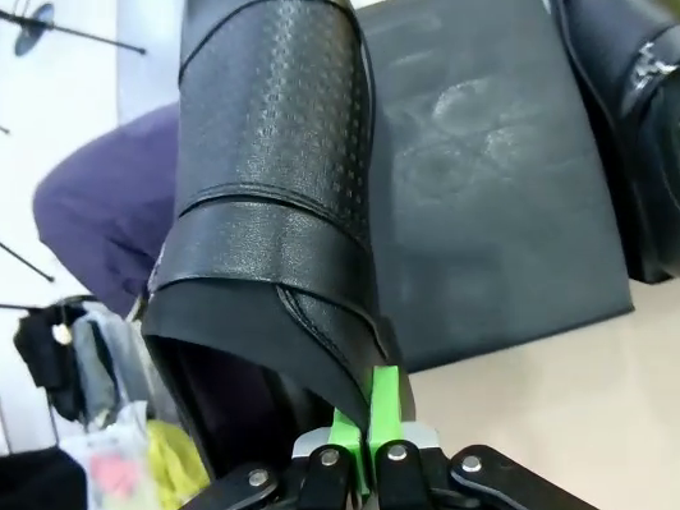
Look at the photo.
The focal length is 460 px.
**Length of the straight line joining the surface at (x=593, y=357) and the held shoe at (x=275, y=148)? Round it.**
31 cm.

**Find the distance between the surface at (x=632, y=331) and the surface at (x=74, y=408). Round it.**
160 cm.

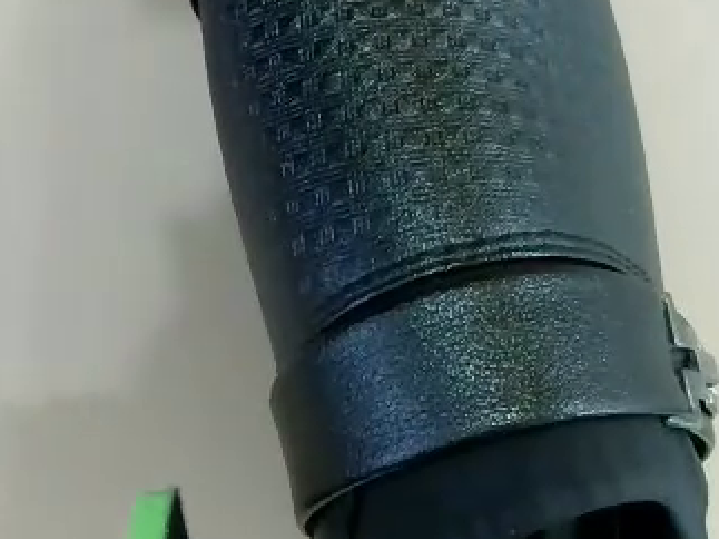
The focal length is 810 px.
**Length of the straight line joining the surface at (x=16, y=116) and the surface at (x=346, y=70)? Round it.**
9 cm.

**Find the distance between the shoe at (x=439, y=183) and the surface at (x=266, y=453). Round it.**
11 cm.

